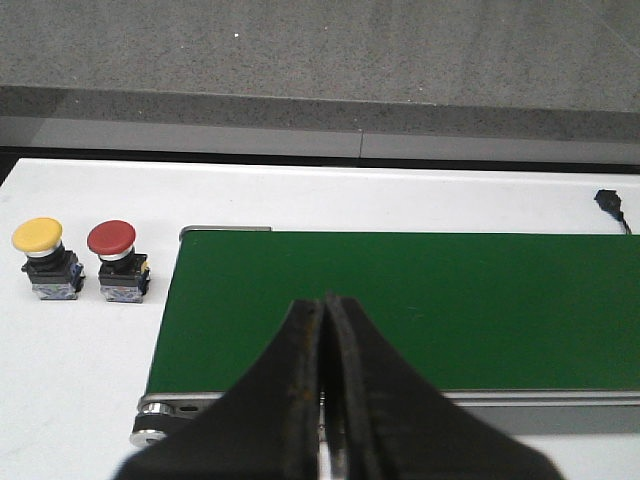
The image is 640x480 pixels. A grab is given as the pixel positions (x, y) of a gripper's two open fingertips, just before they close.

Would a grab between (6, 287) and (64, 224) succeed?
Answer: Yes

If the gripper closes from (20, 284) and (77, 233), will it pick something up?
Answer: Yes

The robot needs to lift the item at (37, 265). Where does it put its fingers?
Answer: [[10, 271], [83, 241]]

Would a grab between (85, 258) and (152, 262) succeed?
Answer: Yes

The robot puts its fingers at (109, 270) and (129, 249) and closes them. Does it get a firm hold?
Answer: No

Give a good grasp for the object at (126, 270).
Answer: [[85, 257], [153, 261]]

